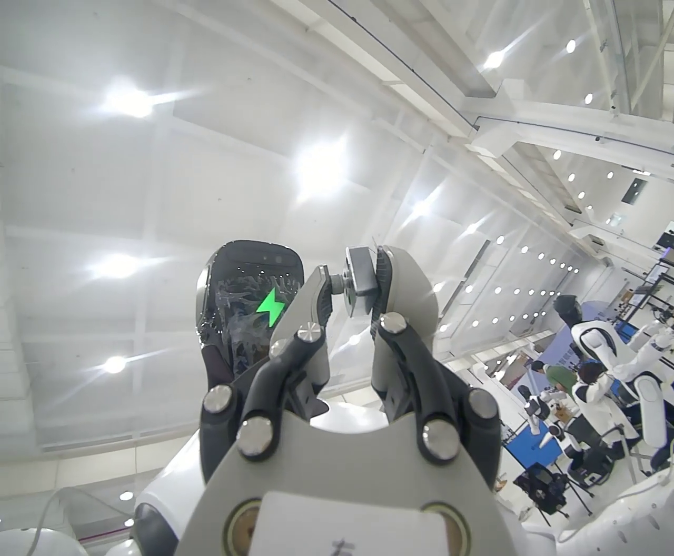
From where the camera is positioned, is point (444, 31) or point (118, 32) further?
point (444, 31)

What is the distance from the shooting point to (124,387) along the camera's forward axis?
303.8 cm

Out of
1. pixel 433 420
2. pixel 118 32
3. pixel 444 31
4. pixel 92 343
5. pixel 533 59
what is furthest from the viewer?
pixel 533 59

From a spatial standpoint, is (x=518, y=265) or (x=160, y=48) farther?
(x=518, y=265)

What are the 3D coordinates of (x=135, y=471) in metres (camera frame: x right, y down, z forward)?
(-2.820, 2.754, 3.043)

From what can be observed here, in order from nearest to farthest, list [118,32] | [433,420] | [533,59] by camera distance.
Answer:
[433,420]
[118,32]
[533,59]

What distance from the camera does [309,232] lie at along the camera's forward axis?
356.4cm

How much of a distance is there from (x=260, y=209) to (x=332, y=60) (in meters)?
2.020

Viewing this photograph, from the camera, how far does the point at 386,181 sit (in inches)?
153.69

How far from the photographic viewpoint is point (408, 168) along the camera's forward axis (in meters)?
4.000

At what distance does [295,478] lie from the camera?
0.052 metres

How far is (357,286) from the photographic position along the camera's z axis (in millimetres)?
119

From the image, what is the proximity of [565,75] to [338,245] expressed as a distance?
199.04 inches

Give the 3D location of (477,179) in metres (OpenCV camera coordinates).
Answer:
(2.544, -1.676, 4.719)

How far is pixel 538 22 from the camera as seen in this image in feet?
11.336

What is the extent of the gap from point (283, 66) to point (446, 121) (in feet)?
8.374

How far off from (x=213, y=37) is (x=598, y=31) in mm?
5970

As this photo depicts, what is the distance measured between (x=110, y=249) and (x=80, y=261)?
311 mm

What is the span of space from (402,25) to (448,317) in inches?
214.45

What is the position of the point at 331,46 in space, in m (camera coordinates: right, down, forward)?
(-0.138, -2.685, 2.909)

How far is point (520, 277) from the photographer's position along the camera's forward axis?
21.768 ft

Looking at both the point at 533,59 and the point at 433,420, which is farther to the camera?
the point at 533,59

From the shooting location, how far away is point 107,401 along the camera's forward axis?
9.740 ft
